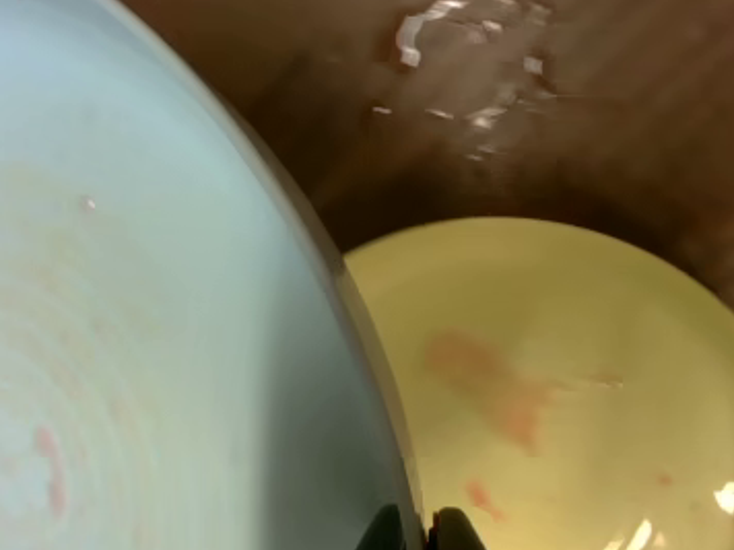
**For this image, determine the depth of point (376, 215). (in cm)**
Point (376, 215) sits about 21.6 cm away.

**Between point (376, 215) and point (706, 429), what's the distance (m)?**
They're about 0.125 m apart.

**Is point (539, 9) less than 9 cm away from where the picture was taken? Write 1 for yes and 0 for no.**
0

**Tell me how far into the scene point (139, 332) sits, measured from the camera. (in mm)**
Roughly 112 mm from the viewpoint.

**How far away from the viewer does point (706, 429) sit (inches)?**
Close to 8.0 in.

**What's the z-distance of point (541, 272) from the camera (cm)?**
Point (541, 272) sits about 20.1 cm away.

